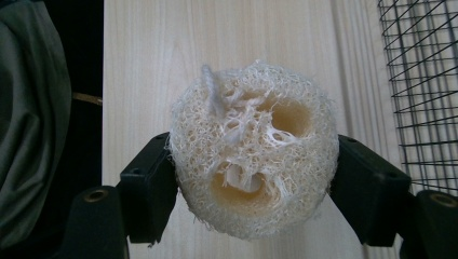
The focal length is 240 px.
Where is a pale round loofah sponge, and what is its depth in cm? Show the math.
Position in the image: (253, 147)
Edges: (247, 67), (261, 237)
Size in pixels = sqrt((261 - 247)^2 + (237 - 67)^2) = 171 px
Real size ≈ 5.7 cm
Distance = focal length * real size / size in pixels = 240 * 5.7 / 171 = 8.0 cm
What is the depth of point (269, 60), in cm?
20.2
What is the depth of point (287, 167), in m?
0.076
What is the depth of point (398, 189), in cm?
6.4
